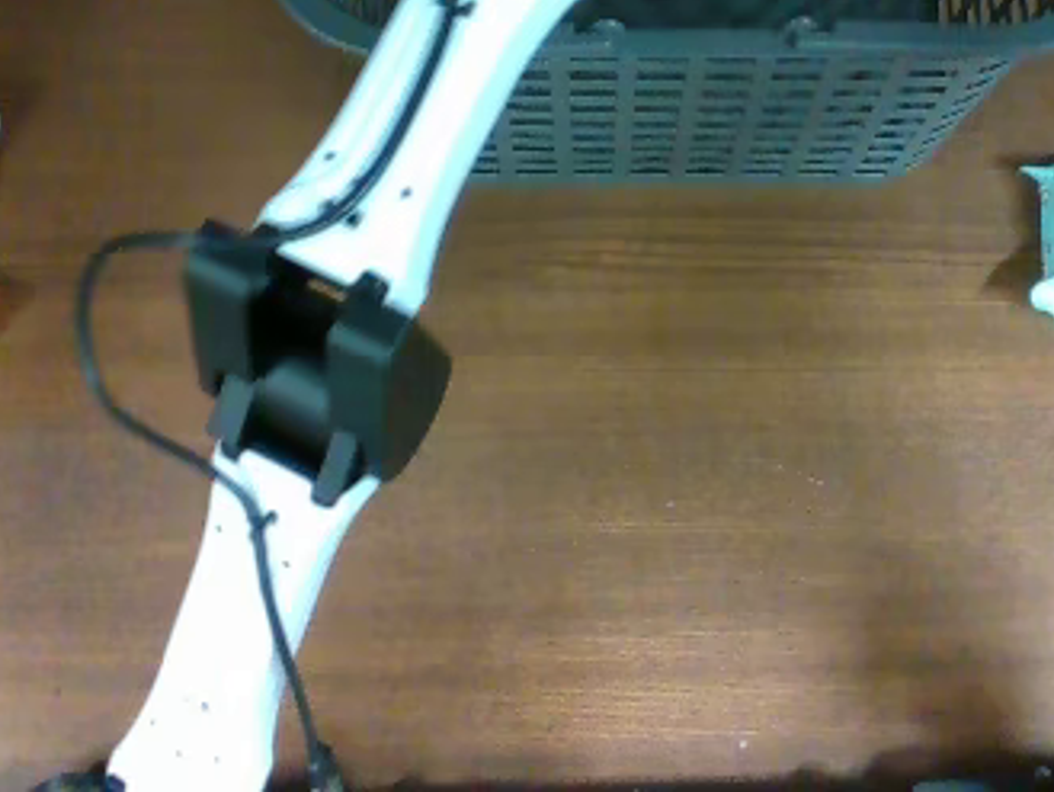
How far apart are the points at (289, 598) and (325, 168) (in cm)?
20.2
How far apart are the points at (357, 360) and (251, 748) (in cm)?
25.0
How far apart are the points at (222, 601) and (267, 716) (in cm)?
8.4
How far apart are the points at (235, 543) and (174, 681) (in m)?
0.08
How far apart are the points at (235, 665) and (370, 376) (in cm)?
19.0
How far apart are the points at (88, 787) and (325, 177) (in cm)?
35.5
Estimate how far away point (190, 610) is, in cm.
63.9
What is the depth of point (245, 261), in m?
0.54
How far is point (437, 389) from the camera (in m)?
0.61
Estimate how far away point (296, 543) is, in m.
0.61
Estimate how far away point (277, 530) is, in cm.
61.3
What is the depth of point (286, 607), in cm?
63.4
